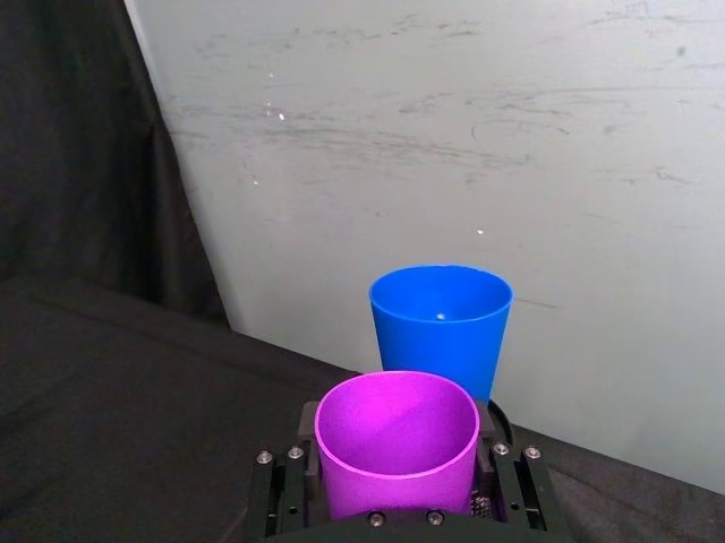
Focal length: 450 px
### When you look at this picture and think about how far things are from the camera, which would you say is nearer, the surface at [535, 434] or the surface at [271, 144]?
The surface at [535, 434].

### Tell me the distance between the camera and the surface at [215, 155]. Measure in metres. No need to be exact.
0.80 m.

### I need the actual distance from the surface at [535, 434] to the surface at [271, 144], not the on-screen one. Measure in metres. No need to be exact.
0.57 m.

